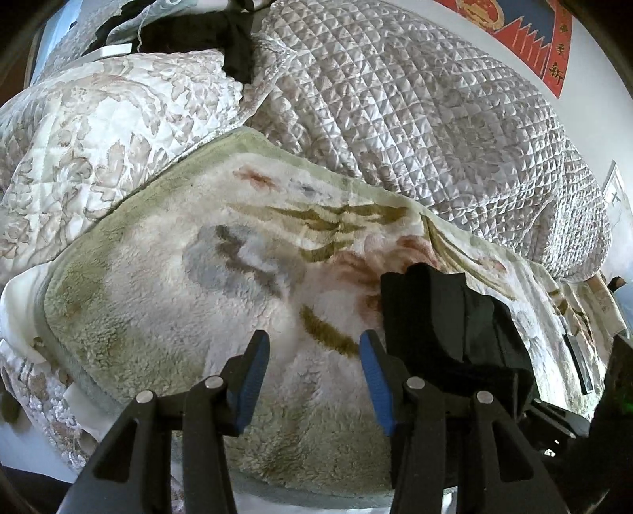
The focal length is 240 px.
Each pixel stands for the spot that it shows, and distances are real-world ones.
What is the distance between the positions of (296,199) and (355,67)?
0.347m

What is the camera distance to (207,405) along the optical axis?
6.3cm

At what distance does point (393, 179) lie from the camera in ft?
1.549

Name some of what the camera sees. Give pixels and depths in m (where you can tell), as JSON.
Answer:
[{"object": "fleece blanket", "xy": [178, 297], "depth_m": 0.149}, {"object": "pants", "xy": [446, 317]}, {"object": "floral quilt", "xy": [99, 127]}, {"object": "red poster", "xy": [535, 31]}, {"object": "grey quilted cover", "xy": [436, 110], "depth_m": 0.394}]

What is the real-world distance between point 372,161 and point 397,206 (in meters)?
0.120

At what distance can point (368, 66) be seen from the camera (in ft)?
1.187

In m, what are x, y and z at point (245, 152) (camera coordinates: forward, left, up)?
(0.348, 0.109, 0.191)

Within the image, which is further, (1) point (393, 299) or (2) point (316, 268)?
(2) point (316, 268)

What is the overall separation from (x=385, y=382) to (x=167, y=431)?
0.266 feet

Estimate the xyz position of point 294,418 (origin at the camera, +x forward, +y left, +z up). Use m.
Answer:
(0.123, 0.011, -0.086)

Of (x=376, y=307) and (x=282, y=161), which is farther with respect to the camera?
(x=282, y=161)

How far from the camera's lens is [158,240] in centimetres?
17.3

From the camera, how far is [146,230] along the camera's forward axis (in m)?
0.173

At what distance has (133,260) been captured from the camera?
0.150m

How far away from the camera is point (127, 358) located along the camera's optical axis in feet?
0.354

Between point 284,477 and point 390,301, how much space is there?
16.8 centimetres

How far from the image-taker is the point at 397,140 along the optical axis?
1.432 ft

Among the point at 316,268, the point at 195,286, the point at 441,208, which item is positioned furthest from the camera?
the point at 441,208
